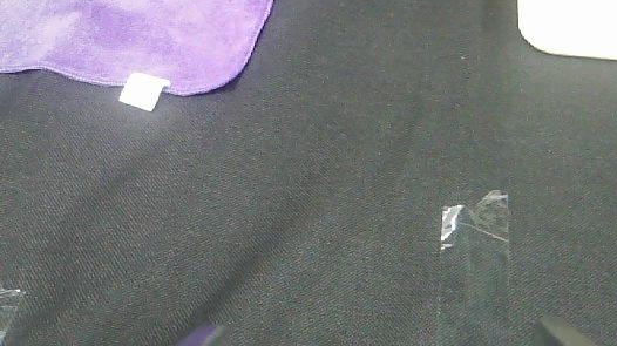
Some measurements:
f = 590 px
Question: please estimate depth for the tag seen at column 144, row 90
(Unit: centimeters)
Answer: Approximately 45.1 cm

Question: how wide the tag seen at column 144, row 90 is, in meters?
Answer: Approximately 0.030 m

